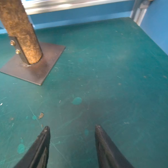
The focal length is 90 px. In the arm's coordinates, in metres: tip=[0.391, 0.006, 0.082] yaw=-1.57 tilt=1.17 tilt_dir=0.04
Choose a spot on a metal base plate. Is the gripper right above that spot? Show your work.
Metal base plate: pixel (34, 68)
Going straight down, the gripper lands at: (74, 143)
Offset right in the picture ~ -0.102 m
Offset up in the picture ~ 0.158 m
Picture right, in the arm's axes = (cos(yaw), sin(yaw)) = (cos(-1.57), sin(-1.57)) = (0.001, -1.000)
Picture up, in the arm's axes = (-sin(yaw), cos(yaw)) = (1.000, 0.001)
Move = offset right * picture right + offset up * picture up = -0.102 * (0.001, -1.000) + 0.158 * (1.000, 0.001) = (0.158, 0.102) m
Goal = tip + move = (0.391, 0.006) + (0.158, 0.102) = (0.549, 0.108) m
Distance to move = sqrt(0.158**2 + 0.102**2) = 0.188 m
Lined up (within 0.02 m)? 0.188 >= 0.02, so no
